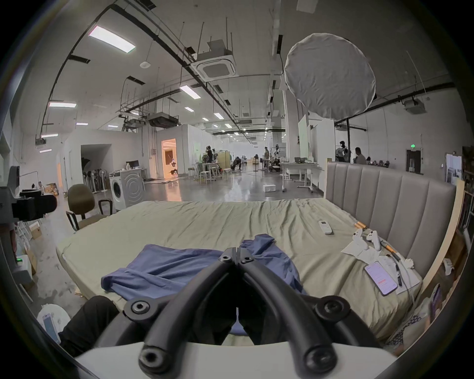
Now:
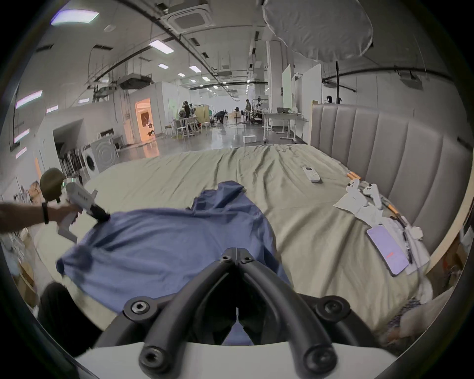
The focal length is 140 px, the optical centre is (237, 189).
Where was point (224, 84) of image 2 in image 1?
[244, 130]
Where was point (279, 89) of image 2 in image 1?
[296, 137]
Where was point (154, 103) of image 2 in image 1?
[179, 144]
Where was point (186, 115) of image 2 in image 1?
[209, 160]
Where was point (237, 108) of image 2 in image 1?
[256, 155]
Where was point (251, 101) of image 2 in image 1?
[269, 149]
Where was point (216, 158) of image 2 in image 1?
[247, 211]
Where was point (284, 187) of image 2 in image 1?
[304, 239]
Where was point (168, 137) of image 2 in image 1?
[190, 178]
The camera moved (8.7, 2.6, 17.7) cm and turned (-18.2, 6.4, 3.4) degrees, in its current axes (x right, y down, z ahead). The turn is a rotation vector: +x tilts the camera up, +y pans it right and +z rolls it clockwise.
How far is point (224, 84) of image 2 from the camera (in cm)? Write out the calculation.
Match in image 1: (244, 130)
Lens distortion: too large to triangulate
Depth ≈ 601.7 cm
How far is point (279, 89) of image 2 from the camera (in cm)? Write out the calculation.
Match in image 1: (296, 137)
Lens distortion: too large to triangulate
Depth ≈ 460.0 cm
